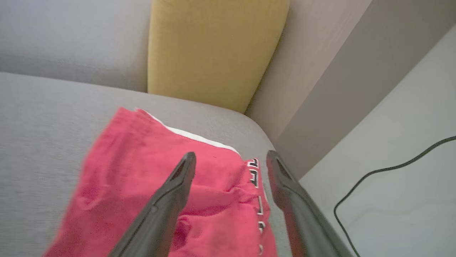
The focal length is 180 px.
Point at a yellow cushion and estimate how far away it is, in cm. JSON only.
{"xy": [214, 36], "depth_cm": 38.7}
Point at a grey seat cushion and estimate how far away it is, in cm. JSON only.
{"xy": [57, 112], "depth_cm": 24.9}
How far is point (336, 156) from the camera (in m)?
0.571
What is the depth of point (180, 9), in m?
0.343
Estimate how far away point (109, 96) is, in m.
0.324
